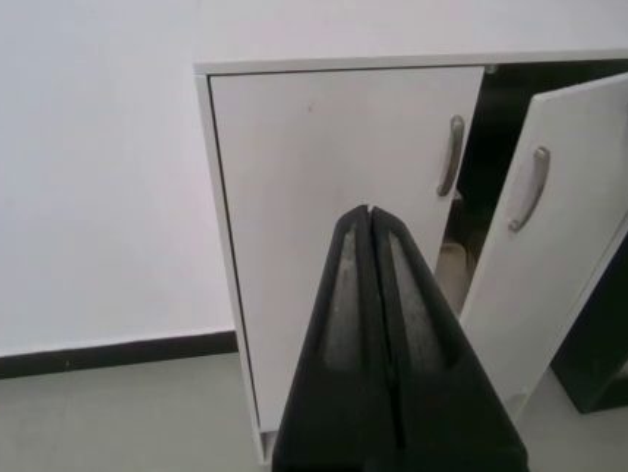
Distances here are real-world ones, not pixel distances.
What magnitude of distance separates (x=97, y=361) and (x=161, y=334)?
16.3cm

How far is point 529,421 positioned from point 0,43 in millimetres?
1224

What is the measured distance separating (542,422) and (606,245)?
571 millimetres

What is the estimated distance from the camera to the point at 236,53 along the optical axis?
0.43 metres

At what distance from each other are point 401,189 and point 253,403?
1.455 feet

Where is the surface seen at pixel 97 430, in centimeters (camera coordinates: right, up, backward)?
(-47.3, -42.4, -105.1)

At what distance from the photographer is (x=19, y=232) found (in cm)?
88.5

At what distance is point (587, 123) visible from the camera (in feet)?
1.67

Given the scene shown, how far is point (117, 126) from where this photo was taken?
0.78 meters

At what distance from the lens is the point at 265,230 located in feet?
1.80

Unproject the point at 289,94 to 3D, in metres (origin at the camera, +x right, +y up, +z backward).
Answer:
(-0.023, 0.131, -0.449)

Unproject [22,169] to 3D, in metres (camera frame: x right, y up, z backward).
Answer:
(-0.482, 0.110, -0.808)

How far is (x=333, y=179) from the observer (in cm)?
52.0

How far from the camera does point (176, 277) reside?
3.316 feet

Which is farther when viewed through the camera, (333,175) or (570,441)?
(570,441)

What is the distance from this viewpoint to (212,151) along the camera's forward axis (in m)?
0.47

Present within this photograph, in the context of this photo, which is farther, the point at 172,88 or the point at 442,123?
the point at 172,88

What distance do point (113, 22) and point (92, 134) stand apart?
18.2 centimetres

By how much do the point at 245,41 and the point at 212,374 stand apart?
872 mm

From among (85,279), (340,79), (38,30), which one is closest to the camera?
(340,79)

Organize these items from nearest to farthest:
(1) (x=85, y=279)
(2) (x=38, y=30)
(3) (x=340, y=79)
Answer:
(3) (x=340, y=79) < (2) (x=38, y=30) < (1) (x=85, y=279)

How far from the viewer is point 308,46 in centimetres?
44.9

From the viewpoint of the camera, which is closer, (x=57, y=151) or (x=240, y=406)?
(x=57, y=151)
